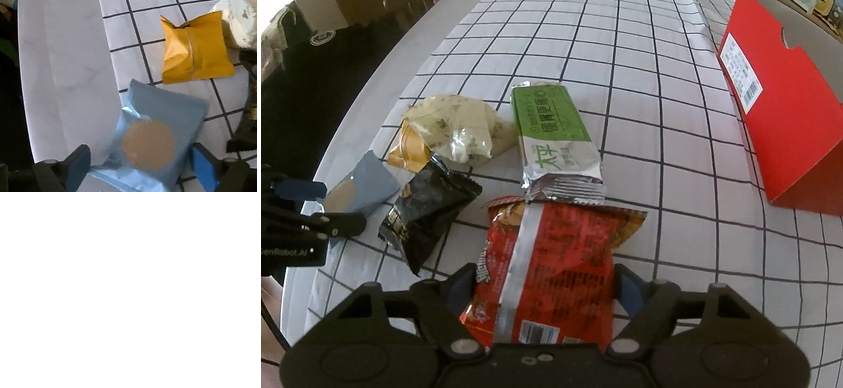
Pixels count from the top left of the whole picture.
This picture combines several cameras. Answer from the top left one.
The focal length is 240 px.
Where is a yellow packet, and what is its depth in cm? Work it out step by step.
Location: (193, 48)
Edges: (165, 50), (225, 44)
Size in pixels = √((225 - 165)² + (50 - 44)²) = 60 px
Actual size ≈ 4.7 cm
Distance = focal length · actual size / size in pixels = 240 · 4.7 / 60 = 18.8 cm
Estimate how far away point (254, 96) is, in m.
0.151
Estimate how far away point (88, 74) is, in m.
0.192
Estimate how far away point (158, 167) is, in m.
0.139
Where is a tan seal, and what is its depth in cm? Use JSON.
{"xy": [152, 141], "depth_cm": 14.7}
